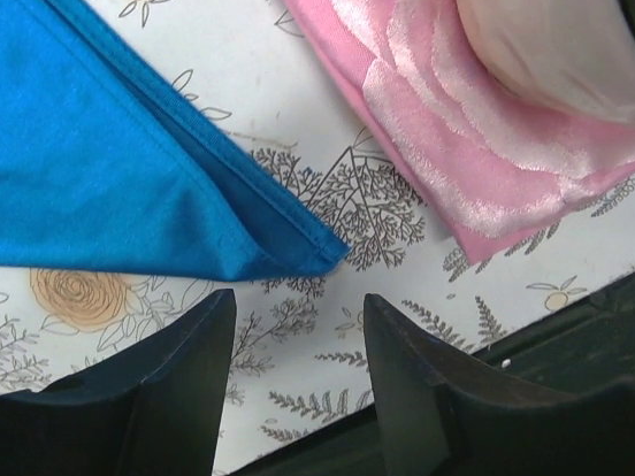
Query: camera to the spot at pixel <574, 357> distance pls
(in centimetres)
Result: Close to 18.4 cm.
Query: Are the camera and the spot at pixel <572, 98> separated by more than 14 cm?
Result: No.
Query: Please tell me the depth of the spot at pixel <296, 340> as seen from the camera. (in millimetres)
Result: It's roughly 184 mm from the lens.
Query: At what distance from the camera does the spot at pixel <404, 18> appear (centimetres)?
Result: About 12.8 cm.
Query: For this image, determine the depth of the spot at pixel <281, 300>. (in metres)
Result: The spot at pixel <281, 300> sits about 0.178 m away.
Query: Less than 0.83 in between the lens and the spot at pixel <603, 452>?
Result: No.
